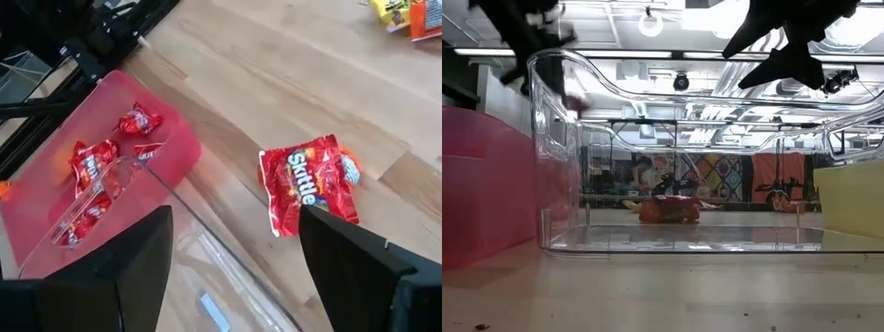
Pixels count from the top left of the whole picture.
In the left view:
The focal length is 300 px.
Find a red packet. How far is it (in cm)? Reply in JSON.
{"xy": [307, 185], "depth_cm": 26.1}
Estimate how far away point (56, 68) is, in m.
0.674
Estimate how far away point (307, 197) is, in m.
0.257
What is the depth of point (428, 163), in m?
0.254
